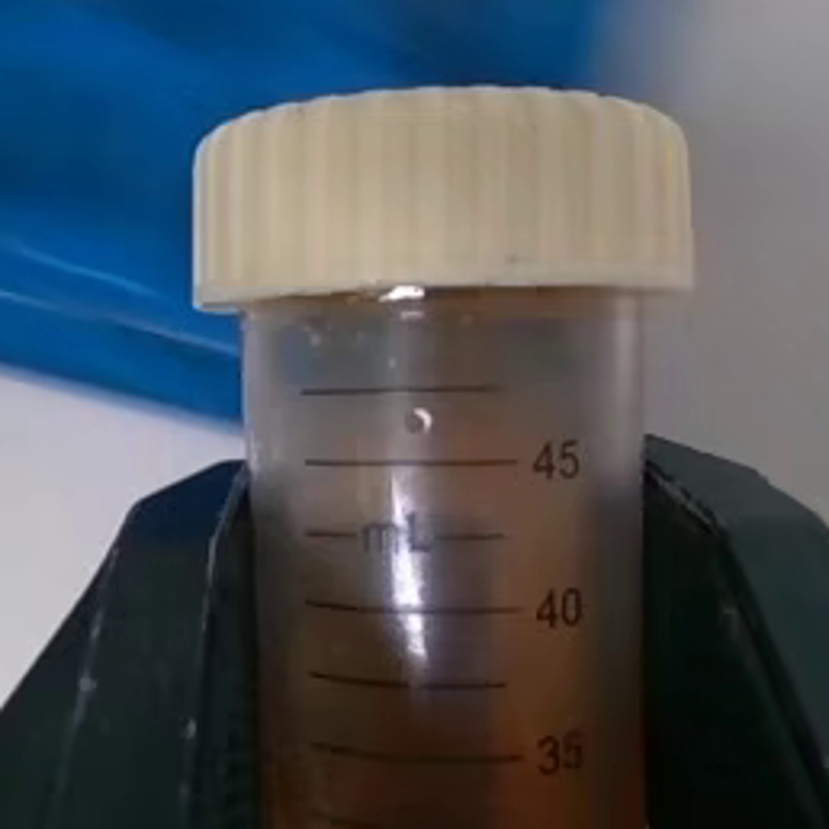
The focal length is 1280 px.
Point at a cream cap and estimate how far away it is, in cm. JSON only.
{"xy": [428, 187], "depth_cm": 7.7}
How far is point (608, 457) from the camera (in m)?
0.081
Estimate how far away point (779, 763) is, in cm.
6.4
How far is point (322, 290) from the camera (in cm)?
7.9
